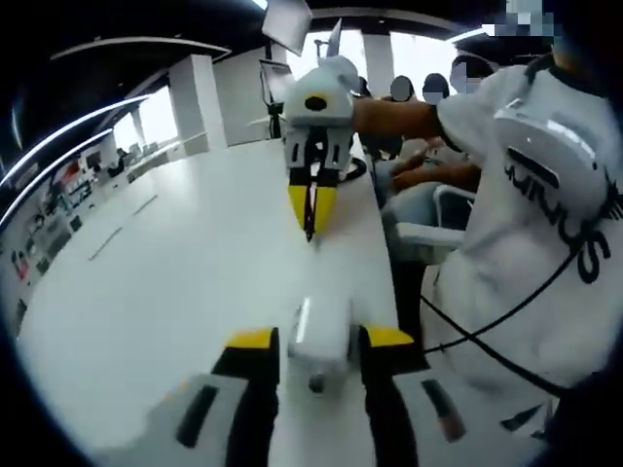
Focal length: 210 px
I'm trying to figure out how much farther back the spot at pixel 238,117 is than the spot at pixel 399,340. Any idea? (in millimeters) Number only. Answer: 4370
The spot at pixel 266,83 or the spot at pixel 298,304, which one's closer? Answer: spot at pixel 298,304
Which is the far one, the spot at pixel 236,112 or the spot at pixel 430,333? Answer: spot at pixel 236,112
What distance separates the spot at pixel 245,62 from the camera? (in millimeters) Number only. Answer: 3620
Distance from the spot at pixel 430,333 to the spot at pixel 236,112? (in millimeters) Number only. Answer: 5734
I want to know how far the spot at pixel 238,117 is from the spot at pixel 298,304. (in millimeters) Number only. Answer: 5626
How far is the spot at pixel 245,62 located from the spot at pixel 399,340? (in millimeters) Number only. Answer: 5888
